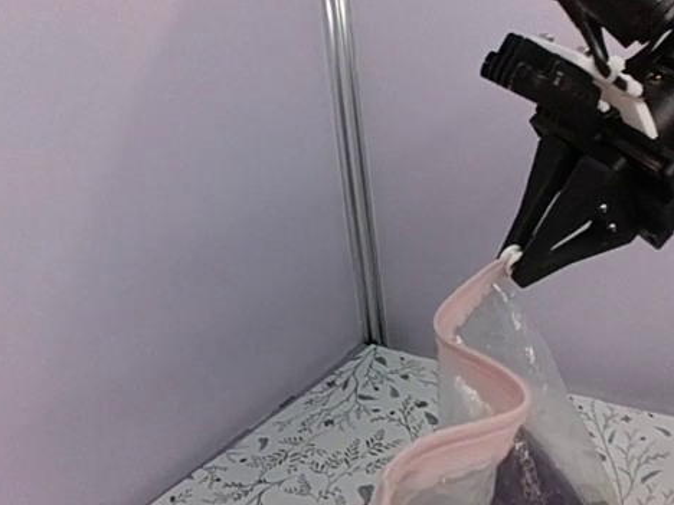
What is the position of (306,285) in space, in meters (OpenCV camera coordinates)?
(-0.046, 0.049, 0.725)

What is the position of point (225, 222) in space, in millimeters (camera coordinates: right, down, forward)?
(-138, -38, 600)

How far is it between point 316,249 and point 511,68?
1.858ft

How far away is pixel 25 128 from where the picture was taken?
0.396 metres

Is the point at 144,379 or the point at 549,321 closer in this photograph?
the point at 144,379

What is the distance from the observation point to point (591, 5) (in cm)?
23.2

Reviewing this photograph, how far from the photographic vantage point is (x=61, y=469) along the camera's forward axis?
0.437m

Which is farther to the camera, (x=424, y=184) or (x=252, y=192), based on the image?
(x=424, y=184)

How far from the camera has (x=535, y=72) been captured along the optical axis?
0.180m

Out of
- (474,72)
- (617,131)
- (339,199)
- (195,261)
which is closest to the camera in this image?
(617,131)

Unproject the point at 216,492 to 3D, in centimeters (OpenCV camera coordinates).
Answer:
(-14.5, 27.8, 51.6)

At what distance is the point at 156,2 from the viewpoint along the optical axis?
0.484 m

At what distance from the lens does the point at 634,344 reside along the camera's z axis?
575 millimetres

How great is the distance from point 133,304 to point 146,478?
214 mm

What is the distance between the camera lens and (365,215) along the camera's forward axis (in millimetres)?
786

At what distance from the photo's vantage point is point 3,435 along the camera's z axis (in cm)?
38.9

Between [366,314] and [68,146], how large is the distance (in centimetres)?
55.8

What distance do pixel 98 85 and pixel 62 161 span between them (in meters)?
0.087

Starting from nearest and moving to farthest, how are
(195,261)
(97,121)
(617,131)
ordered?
1. (617,131)
2. (97,121)
3. (195,261)

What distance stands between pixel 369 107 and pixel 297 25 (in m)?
0.167

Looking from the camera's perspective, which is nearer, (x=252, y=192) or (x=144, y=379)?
(x=144, y=379)

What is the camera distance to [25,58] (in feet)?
1.261

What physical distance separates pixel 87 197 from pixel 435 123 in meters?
0.465
